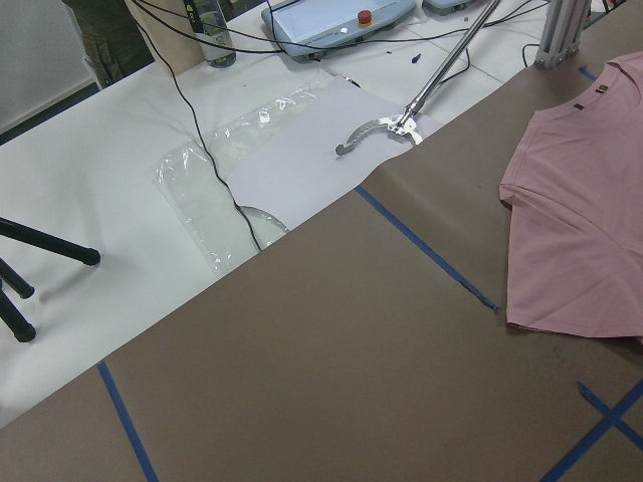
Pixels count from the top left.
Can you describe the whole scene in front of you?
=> A brown work surface marked with strips of blue tape fills much of the view, with a pink garment lying flat on its right side. Beyond it is a white surface holding a sheet of white material, clear plastic, black cables and a light blue device with a red button. A metal arm with a curved gripper reaches in from the top, and some black legs show at the left.
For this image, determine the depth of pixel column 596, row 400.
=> The estimated depth of pixel column 596, row 400 from the camera is 468 mm.
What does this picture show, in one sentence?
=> It shows a robot workspace with a pink garment laid on a brown surface marked with blue tape, next to a white surface with cables, plastic and a metal gripper arm.
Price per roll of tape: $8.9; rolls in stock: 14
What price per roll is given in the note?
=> The price given is $8.9 per roll.
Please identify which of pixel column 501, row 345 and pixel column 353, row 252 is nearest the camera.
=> Comparing how far pixel column 501, row 345 and pixel column 353, row 252 are from the camera, the nearer is pixel column 501, row 345.
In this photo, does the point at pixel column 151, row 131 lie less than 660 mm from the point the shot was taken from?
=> No
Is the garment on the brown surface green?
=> No, it's pink.
